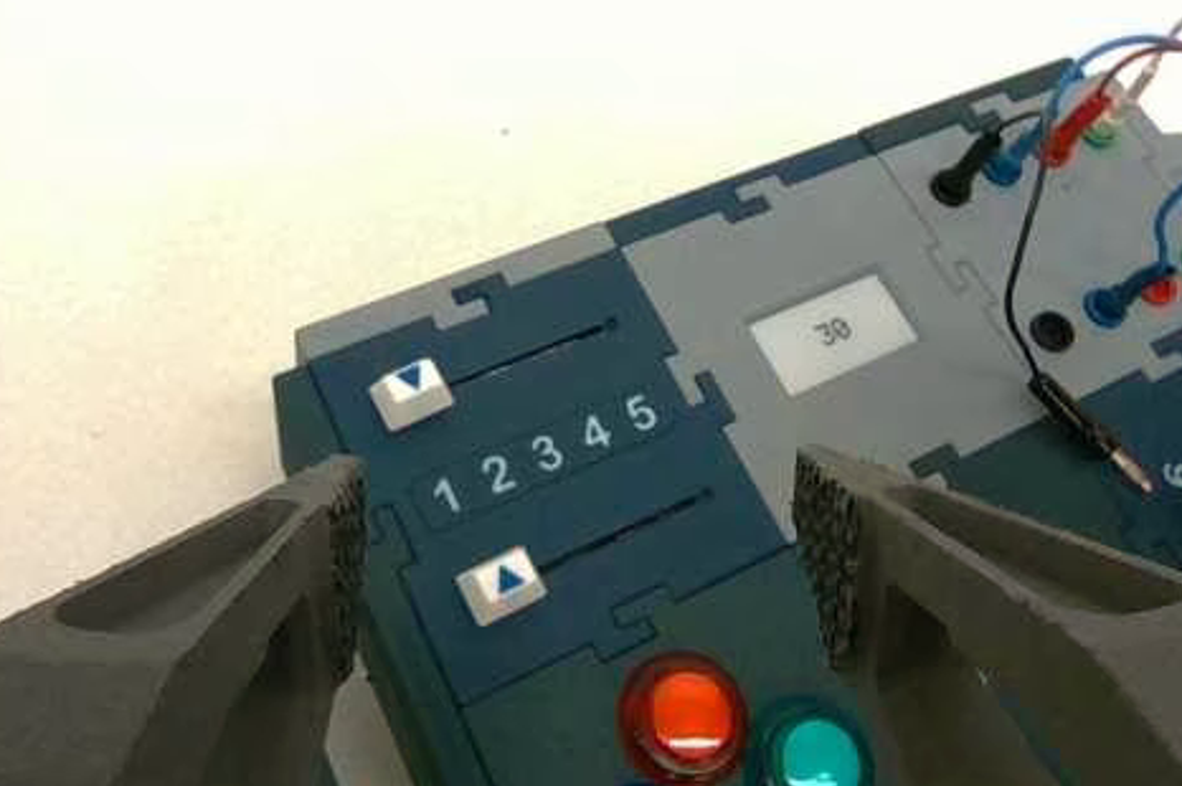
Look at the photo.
Is the width of the small display above 50 millimeters? (yes/no) no
Give me the range from the camera to the sliders. [millimetres] 266
Measure the straight-line distance from the coloured buttons at (x=688, y=718) to the small display at (x=830, y=335). [millimetres] 122
